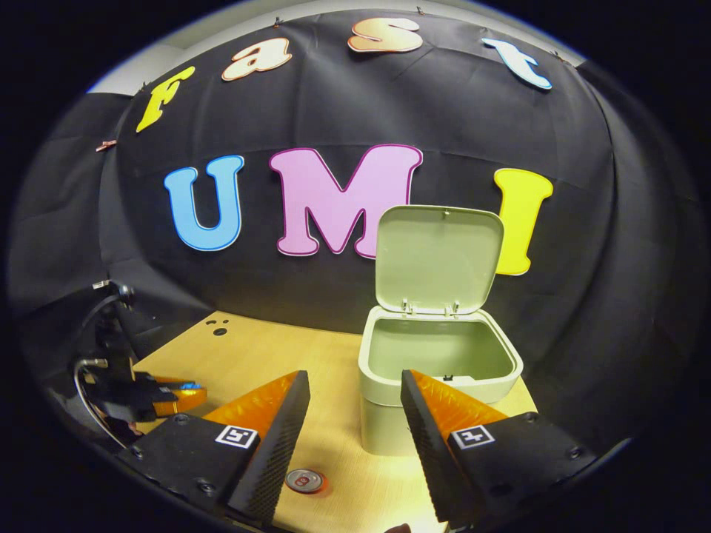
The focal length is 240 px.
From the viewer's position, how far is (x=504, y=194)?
0.441 m

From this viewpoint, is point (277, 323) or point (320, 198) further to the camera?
point (277, 323)

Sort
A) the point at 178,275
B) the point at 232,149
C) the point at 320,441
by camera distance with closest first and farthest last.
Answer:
1. the point at 320,441
2. the point at 232,149
3. the point at 178,275

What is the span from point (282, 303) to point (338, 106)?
0.654 m

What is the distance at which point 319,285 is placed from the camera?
0.658m

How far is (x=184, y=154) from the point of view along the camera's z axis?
1.590 feet

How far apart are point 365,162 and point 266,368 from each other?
0.642 meters

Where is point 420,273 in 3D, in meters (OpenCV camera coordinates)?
(0.101, 0.012, 0.364)

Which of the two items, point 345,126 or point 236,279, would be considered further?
point 236,279

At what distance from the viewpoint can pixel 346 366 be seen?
1.955 feet

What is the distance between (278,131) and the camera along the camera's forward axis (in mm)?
469

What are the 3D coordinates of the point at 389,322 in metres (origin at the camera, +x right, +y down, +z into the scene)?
(0.059, 0.109, 0.396)

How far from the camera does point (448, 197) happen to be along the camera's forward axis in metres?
0.481

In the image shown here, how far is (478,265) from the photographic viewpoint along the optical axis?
337 millimetres

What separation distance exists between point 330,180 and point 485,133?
0.381 m

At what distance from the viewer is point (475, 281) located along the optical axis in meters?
0.351

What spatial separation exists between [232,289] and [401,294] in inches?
23.70

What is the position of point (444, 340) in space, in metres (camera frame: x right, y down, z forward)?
(0.172, 0.159, 0.415)

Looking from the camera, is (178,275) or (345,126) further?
(178,275)

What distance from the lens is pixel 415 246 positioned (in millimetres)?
345

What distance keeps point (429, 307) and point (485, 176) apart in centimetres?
35.2

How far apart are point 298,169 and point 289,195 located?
0.078m

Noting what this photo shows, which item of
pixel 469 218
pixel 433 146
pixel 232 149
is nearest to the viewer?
pixel 469 218
